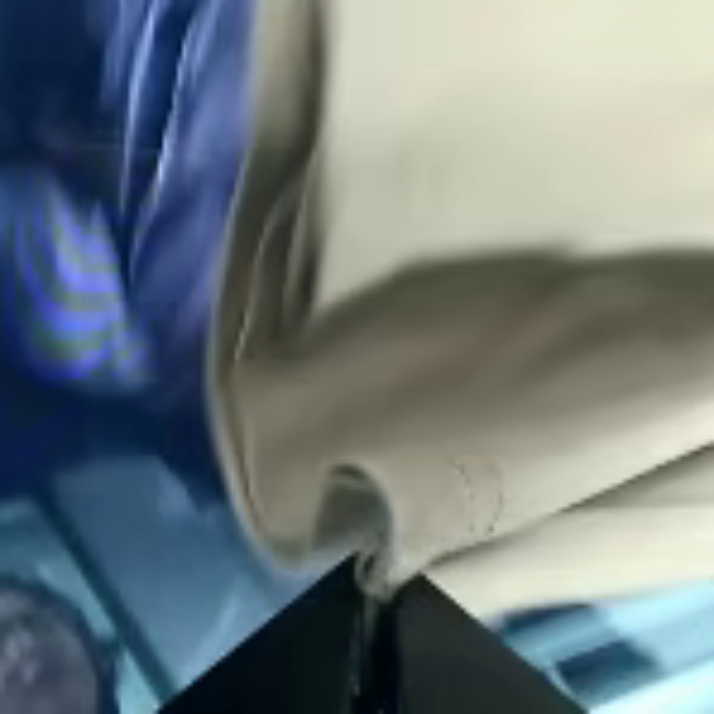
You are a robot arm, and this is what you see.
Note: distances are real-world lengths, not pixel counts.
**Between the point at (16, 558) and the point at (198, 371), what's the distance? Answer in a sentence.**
That's roughly 5.3 centimetres.

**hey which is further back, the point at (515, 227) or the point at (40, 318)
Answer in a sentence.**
The point at (515, 227) is further away.

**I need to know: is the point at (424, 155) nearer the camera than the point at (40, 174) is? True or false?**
false

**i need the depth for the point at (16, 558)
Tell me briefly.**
Depth: 23.3 centimetres.

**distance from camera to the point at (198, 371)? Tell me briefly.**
Roughly 23.5 centimetres.

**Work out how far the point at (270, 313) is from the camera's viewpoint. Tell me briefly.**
Approximately 23.6 centimetres.

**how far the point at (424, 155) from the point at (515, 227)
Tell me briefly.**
roughly 3.2 centimetres

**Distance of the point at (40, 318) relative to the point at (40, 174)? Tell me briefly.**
Around 2.8 centimetres, point to point.

